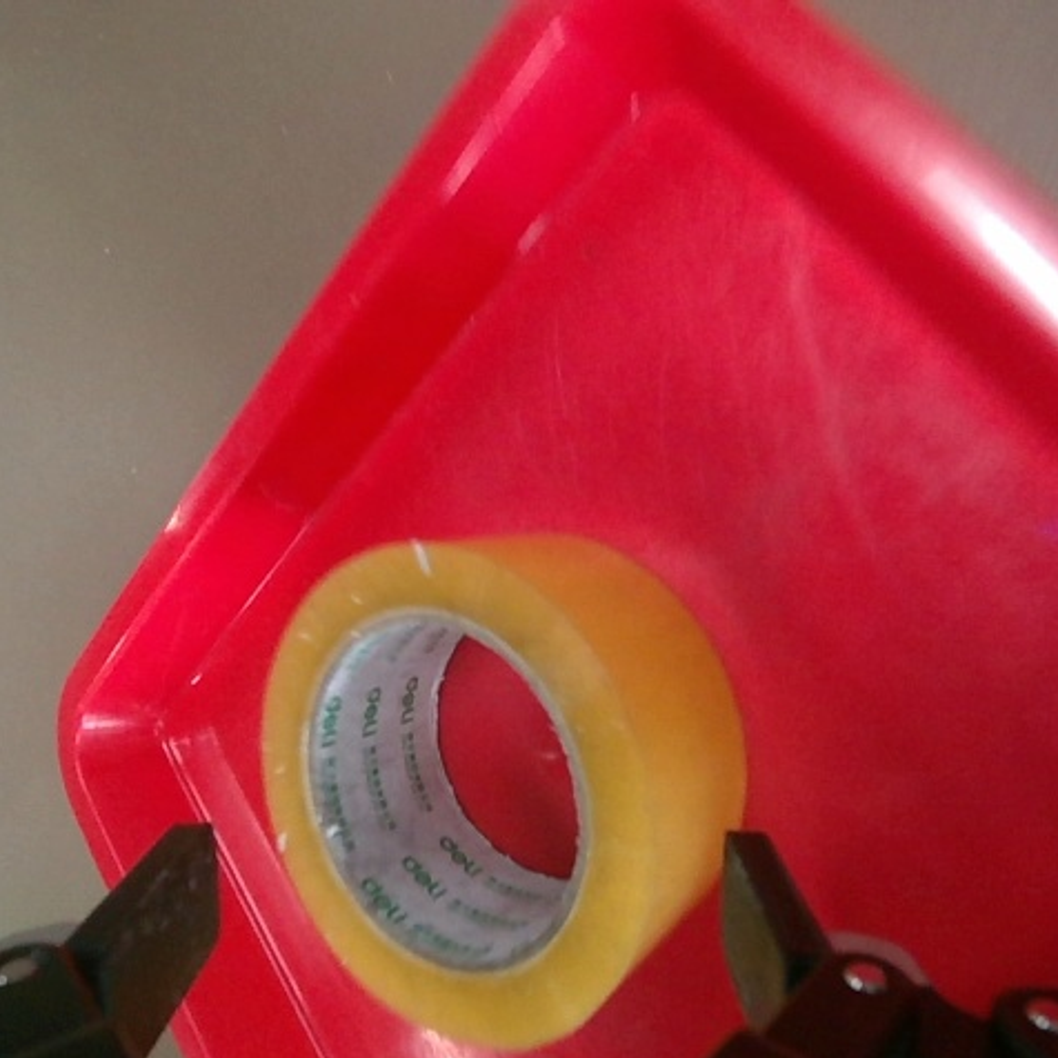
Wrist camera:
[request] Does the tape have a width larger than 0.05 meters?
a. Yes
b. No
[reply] a
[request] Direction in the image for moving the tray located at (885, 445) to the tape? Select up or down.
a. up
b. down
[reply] b
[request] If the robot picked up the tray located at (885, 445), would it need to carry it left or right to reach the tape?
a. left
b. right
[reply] a
